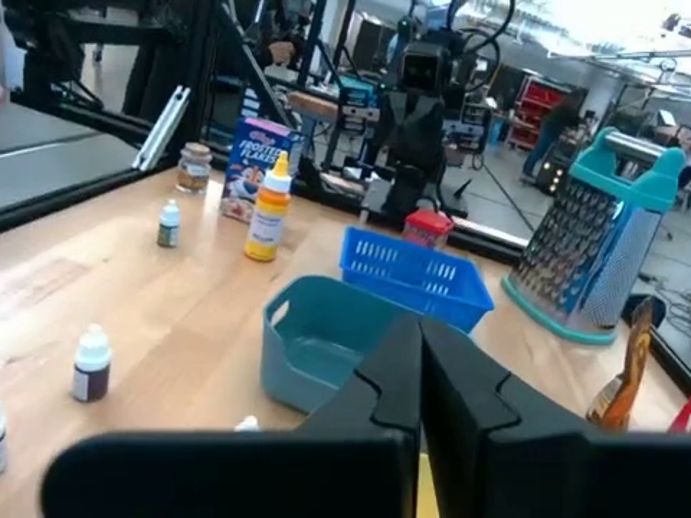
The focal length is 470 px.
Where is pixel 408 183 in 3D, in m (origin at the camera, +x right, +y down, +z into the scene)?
(0.099, -0.118, 0.729)

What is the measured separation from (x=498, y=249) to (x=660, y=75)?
405.5 cm

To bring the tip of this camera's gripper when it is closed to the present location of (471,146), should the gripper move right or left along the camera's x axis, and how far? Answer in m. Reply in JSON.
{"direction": "right", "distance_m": 0.136}

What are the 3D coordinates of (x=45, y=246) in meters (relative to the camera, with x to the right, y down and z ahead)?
(-0.265, -0.011, 0.430)

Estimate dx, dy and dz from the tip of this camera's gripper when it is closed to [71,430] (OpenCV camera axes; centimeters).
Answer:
(-17.1, 7.8, 16.3)

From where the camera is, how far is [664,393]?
49.8 centimetres

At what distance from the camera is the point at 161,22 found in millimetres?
872

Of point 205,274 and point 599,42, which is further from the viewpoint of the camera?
point 599,42

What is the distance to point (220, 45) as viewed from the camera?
2.369ft

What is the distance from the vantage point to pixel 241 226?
589 mm

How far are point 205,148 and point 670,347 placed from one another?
660mm

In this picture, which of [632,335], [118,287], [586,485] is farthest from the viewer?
[118,287]

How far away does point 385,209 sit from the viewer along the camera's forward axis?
2.445 ft

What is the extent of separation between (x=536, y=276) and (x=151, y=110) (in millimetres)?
751

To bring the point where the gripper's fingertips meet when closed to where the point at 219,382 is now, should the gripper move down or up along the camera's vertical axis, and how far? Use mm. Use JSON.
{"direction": "down", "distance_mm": 69}

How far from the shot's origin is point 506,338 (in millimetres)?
513

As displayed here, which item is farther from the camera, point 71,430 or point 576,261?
point 576,261

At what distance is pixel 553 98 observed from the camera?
3.88m

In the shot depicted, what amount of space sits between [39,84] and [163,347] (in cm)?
62.4

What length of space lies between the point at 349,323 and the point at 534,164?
4074 millimetres

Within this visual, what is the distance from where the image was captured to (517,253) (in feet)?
2.47

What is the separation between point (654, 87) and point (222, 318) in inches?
177.83

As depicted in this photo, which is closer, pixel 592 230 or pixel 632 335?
pixel 632 335

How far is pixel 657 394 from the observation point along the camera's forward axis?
490mm

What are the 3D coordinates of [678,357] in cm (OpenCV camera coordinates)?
(41.8, 12.4, 55.6)

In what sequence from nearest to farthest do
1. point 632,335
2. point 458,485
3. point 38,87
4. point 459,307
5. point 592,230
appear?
point 458,485 → point 632,335 → point 459,307 → point 592,230 → point 38,87

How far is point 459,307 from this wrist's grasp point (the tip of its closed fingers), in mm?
344
